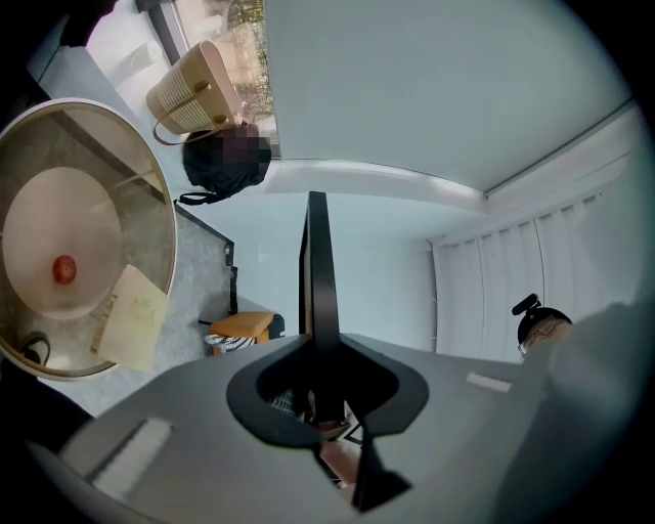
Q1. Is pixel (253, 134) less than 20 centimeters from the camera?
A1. no

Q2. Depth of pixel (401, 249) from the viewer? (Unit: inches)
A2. 74.1 inches

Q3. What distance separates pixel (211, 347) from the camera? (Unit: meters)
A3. 1.064 meters

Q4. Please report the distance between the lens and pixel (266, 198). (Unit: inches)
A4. 30.7 inches

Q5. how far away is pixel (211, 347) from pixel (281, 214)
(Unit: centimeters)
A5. 130.8 centimeters

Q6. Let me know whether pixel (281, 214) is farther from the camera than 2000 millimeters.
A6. no

